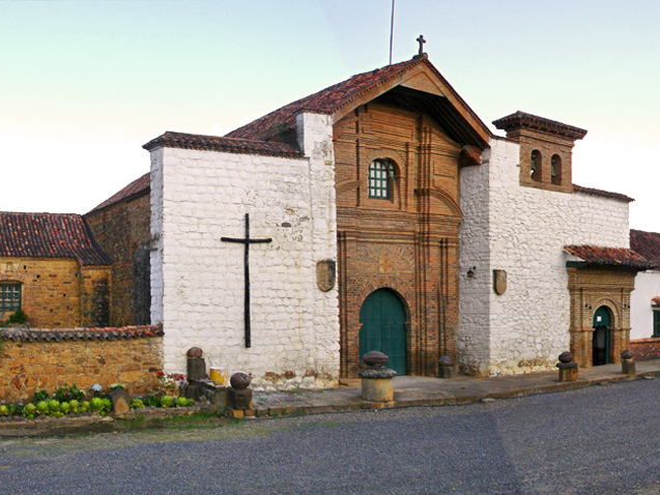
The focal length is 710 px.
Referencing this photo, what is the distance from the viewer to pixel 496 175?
55.8 ft

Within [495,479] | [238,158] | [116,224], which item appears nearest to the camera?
[495,479]

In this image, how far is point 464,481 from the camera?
7849 mm

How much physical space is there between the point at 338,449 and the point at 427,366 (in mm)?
7688

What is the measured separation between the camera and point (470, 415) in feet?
39.8

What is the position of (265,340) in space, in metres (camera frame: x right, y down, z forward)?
(-1.22, 1.76, 13.57)

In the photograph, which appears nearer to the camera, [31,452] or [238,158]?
[31,452]

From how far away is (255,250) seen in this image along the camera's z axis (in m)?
13.6

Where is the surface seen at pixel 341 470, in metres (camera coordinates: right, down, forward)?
(0.13, 2.58, 8.24)

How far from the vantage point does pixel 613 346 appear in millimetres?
19477

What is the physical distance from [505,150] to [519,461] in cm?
1005

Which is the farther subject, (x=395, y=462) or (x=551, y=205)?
(x=551, y=205)

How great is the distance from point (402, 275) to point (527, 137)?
5.00 m

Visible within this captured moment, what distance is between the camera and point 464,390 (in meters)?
14.3

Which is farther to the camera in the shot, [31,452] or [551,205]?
[551,205]

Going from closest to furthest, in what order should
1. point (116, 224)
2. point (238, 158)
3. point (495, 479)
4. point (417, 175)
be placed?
1. point (495, 479)
2. point (238, 158)
3. point (417, 175)
4. point (116, 224)

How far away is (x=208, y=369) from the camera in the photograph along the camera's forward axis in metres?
13.0

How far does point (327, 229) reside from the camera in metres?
14.3

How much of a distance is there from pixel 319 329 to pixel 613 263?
8.77 m

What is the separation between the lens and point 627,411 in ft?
40.5

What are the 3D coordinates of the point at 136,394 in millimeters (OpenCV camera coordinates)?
(-3239, 2451, 11973)

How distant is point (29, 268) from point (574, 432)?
17182 millimetres

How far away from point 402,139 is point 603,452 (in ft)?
29.7
